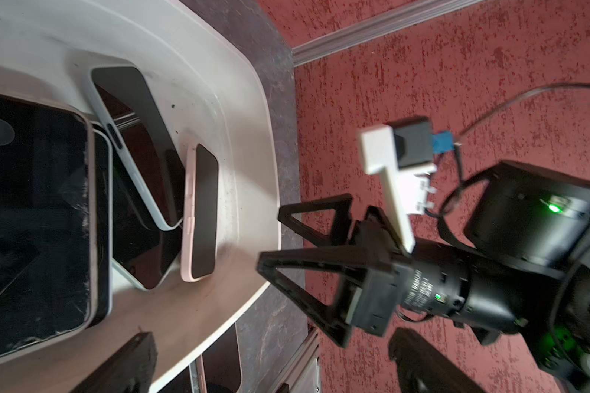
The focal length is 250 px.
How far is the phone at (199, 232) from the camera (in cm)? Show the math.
True span: about 15.2 cm
Endpoints: (197, 280), (204, 146)
Span in the image = sqrt((204 - 197)^2 + (280 - 146)^2) = 134 px
Depth = focal length * true span / span in the image = 250 * 15.2 / 134 = 28.4 cm
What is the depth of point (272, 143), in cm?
36.0
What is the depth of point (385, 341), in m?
0.62
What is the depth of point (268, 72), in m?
0.54
